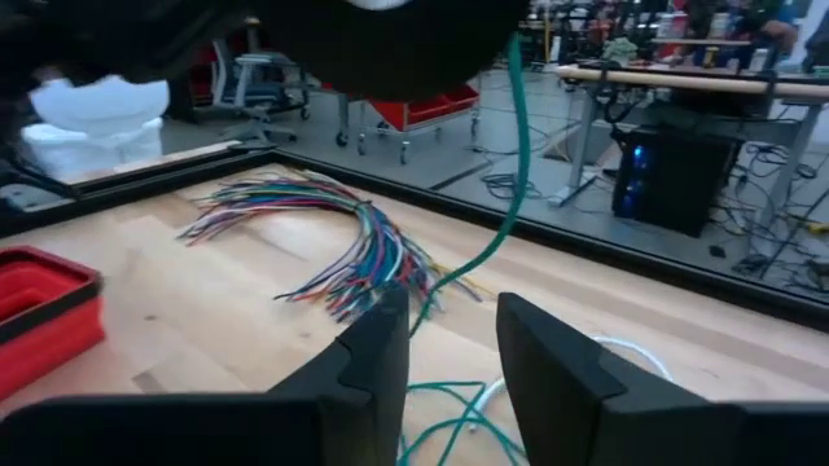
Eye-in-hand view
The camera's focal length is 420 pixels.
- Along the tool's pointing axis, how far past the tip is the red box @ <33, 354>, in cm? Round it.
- The red box @ <33, 354> is 13 cm ahead.
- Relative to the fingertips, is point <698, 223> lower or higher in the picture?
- Point <698, 223> is higher in the picture.
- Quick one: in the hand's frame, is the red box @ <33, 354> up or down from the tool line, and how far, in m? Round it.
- It's 0.11 m down in the gripper's frame.
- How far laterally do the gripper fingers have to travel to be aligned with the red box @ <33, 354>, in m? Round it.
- Just about 0.26 m left.
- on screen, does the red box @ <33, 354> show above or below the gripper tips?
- In the picture, the red box @ <33, 354> is below the gripper tips.
